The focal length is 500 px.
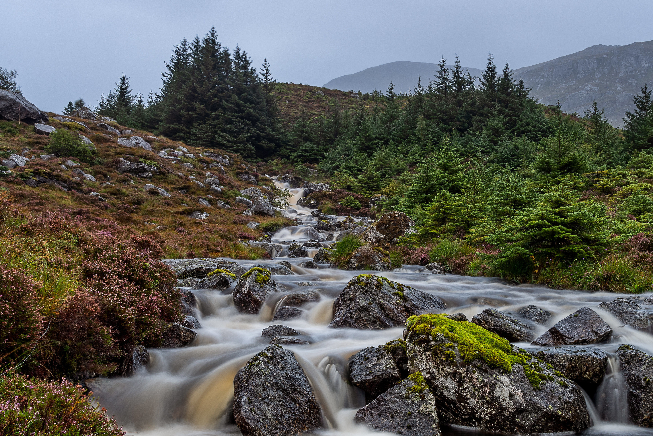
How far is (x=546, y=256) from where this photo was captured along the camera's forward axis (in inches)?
590

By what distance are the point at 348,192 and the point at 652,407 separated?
107ft

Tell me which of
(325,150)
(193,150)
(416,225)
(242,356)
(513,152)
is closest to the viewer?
(242,356)

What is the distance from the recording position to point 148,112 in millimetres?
58493

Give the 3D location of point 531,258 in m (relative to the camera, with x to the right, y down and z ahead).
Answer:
(6.46, 1.27, 15.00)

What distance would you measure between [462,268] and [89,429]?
1542 centimetres

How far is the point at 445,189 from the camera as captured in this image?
2361cm

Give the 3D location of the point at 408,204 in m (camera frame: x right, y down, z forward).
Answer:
(4.34, -0.64, 25.73)

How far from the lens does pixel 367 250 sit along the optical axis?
19613 millimetres

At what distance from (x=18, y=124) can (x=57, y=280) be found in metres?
36.3

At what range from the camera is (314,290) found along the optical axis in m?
12.9

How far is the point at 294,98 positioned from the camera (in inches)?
3095

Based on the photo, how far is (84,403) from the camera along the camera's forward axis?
14.5 ft

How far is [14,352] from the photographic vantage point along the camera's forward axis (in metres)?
5.48

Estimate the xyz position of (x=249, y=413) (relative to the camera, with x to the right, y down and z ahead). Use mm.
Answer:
(-985, 2598, 6618)

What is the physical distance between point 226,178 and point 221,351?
3099 centimetres

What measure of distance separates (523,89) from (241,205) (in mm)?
32567

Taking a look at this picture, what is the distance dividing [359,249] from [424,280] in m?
4.19

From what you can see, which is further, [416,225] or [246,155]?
[246,155]

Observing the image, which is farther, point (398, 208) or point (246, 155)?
point (246, 155)

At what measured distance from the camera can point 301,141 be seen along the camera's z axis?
56219mm

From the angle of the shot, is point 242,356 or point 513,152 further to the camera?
point 513,152

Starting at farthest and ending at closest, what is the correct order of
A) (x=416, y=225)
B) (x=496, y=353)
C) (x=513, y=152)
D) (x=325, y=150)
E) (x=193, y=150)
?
(x=325, y=150) → (x=193, y=150) → (x=513, y=152) → (x=416, y=225) → (x=496, y=353)
